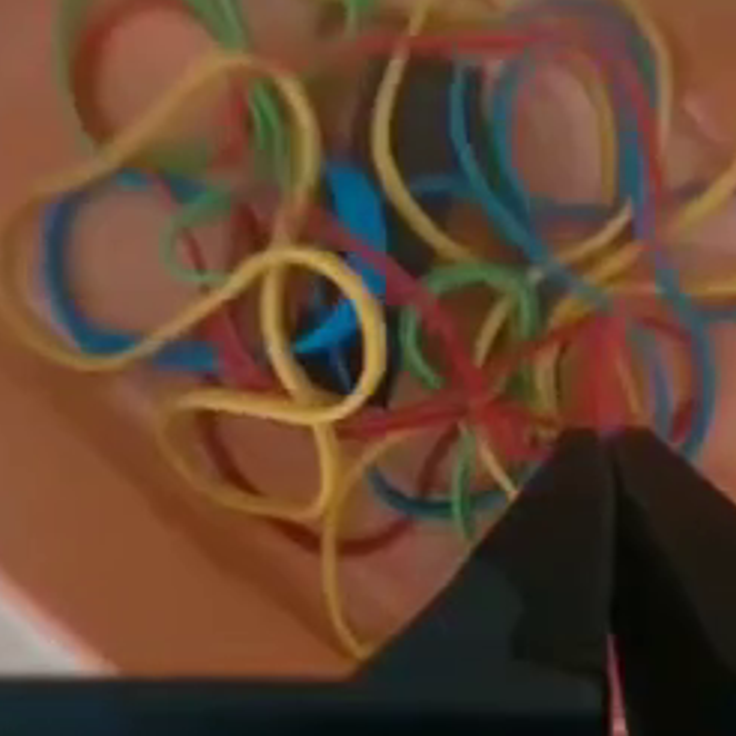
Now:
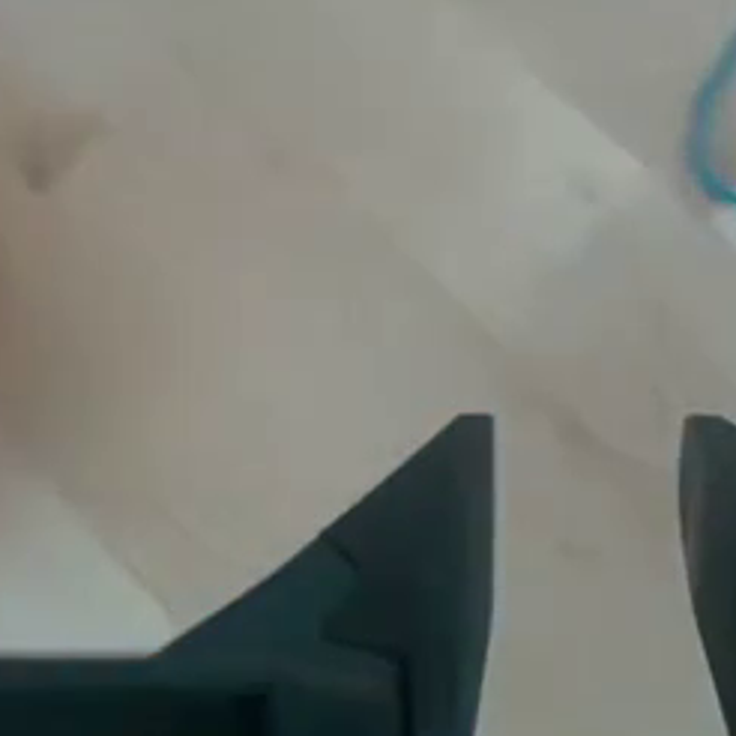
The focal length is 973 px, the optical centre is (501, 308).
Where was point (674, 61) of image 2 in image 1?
out of view
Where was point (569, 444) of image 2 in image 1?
out of view
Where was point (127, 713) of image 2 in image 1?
on the gripper
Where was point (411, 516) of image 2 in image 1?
on the gripper
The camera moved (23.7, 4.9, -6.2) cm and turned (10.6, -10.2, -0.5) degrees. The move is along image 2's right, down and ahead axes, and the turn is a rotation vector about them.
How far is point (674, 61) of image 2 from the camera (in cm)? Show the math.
Match in image 1: out of view, so can't triangulate
Depth ≈ 19.8 cm
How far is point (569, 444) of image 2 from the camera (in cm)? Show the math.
Match in image 1: out of view, so can't triangulate
Depth ≈ 20.0 cm
